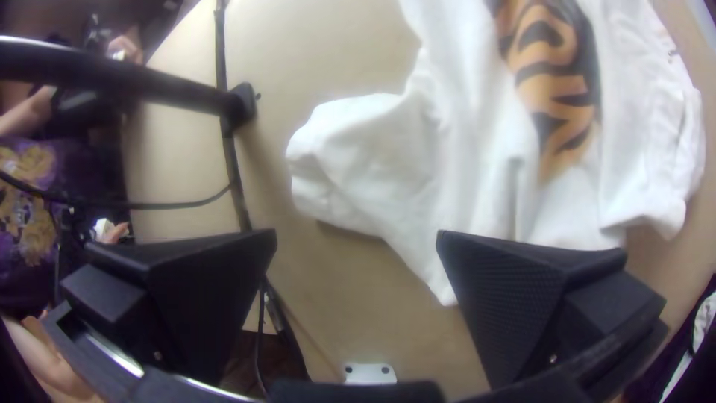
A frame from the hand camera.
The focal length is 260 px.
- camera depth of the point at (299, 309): 22.6cm.
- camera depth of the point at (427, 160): 15.8cm.
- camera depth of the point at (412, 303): 19.0cm.
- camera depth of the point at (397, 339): 19.3cm.
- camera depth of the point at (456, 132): 15.4cm.
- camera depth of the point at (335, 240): 21.3cm.
